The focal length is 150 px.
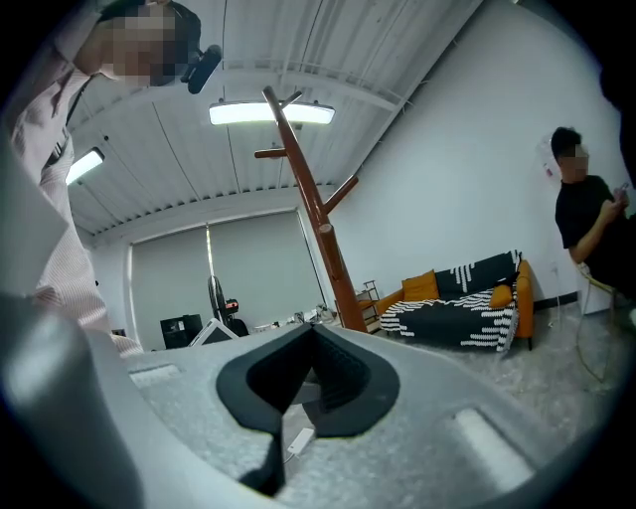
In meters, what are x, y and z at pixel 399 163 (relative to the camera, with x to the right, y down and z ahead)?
(1.133, -1.223, 1.725)

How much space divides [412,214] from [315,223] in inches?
79.90

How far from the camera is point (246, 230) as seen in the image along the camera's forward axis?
2.528m

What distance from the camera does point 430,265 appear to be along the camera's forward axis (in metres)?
1.647

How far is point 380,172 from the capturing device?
2077mm

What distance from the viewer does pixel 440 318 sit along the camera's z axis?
41.53 inches

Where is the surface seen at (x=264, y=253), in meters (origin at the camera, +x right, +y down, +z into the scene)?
(-0.904, 0.004, 2.507)

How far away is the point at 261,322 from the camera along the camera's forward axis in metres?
2.192

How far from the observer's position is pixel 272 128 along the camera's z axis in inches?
57.86

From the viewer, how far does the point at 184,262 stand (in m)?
2.077

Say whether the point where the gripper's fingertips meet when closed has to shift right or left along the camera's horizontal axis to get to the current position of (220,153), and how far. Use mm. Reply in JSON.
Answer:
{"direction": "left", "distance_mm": 1231}

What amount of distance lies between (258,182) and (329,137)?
4.343 ft

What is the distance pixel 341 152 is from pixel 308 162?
22.19 inches

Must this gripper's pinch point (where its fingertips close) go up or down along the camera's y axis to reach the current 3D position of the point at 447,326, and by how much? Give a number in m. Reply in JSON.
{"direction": "down", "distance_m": 0.585}

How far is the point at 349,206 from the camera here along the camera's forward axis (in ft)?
9.611

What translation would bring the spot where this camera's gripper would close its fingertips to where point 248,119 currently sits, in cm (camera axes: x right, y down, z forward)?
(-59.6, -123.0, 89.2)

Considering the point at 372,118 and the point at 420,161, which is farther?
the point at 372,118

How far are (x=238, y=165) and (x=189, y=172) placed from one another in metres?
0.701

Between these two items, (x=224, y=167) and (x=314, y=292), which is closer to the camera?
(x=224, y=167)

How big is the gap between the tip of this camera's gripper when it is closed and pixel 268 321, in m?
2.485

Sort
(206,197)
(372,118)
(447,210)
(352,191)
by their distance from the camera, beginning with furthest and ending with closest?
(352,191)
(206,197)
(372,118)
(447,210)

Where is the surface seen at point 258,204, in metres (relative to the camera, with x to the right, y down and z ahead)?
(-1.014, -0.844, 2.445)

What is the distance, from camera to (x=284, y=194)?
8.636 feet

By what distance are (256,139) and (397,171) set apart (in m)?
1.915

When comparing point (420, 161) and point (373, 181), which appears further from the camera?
point (373, 181)

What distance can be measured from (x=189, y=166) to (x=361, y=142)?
2.532 metres

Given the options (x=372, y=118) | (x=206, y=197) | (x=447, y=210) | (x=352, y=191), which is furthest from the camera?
(x=352, y=191)
